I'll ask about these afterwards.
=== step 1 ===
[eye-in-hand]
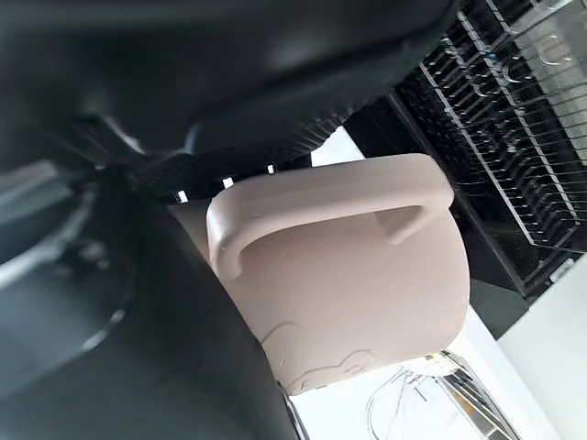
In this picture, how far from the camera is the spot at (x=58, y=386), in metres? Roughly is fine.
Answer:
0.05 m
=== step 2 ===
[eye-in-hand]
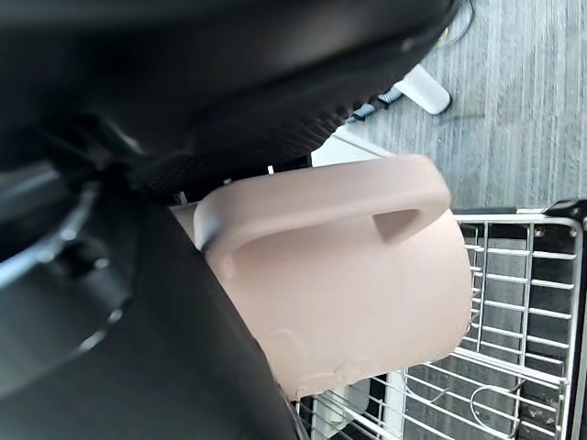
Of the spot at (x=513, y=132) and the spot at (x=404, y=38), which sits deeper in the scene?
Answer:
the spot at (x=513, y=132)
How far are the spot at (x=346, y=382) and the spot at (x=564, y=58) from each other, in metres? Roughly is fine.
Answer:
0.84 m
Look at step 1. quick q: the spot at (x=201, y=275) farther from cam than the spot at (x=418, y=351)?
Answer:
no
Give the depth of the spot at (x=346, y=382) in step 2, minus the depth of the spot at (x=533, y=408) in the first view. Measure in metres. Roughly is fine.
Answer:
-0.30 m
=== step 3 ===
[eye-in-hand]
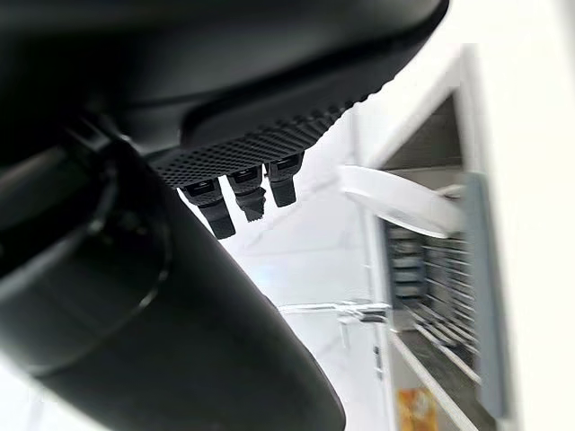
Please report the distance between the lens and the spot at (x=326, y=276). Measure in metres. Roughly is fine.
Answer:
0.69 m
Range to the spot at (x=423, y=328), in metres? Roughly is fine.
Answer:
0.48 m
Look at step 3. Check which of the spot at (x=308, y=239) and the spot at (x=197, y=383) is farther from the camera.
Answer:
the spot at (x=308, y=239)
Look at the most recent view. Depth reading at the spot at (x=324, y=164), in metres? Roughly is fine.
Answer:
0.70 m
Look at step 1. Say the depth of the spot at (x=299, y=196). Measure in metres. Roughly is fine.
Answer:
0.07 m
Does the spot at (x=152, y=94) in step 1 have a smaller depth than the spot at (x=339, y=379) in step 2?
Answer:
yes
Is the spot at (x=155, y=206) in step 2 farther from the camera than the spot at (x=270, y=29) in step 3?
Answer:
yes
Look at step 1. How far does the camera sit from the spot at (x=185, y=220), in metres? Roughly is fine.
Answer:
0.09 m
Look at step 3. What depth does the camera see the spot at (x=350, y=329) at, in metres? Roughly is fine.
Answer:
0.67 m
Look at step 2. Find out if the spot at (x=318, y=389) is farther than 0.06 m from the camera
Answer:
yes
